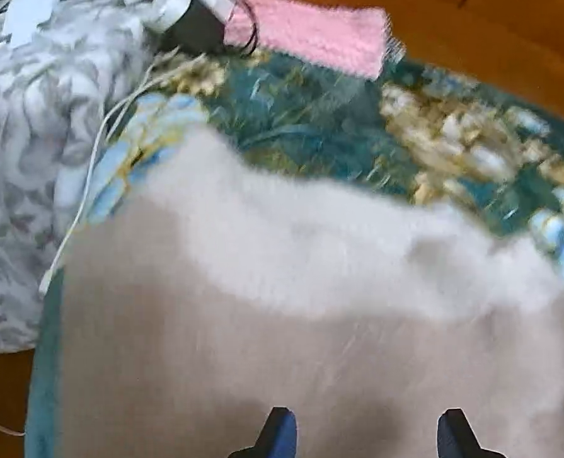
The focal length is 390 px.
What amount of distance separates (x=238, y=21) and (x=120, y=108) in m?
0.237

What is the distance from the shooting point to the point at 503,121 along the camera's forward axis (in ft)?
1.746

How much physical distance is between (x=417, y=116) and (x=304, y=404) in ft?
1.387

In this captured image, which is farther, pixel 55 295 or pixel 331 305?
pixel 55 295

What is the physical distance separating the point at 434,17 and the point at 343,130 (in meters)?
0.326

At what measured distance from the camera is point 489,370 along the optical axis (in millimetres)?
165

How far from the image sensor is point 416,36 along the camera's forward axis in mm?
569

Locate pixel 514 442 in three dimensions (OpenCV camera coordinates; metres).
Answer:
(0.114, 0.104, 0.145)

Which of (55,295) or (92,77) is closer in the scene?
(55,295)

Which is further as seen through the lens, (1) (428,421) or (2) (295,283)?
(2) (295,283)

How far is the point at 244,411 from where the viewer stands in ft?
0.472

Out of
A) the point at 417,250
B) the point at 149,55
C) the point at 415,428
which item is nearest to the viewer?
the point at 415,428

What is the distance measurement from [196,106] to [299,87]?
12.8 cm

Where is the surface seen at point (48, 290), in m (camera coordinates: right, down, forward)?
(-0.182, 0.035, 0.257)

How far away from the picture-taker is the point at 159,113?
37.6 cm

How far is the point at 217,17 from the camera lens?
44.2cm

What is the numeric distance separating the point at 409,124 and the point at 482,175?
109 mm

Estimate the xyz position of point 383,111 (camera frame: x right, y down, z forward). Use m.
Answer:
(0.118, -0.150, 0.457)

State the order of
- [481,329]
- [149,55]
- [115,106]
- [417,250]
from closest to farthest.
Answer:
[481,329] → [417,250] → [115,106] → [149,55]

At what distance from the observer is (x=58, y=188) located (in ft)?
1.065

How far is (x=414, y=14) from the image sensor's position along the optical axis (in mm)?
539

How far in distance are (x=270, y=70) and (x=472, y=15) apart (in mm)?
360

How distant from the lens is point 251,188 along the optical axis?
0.675ft
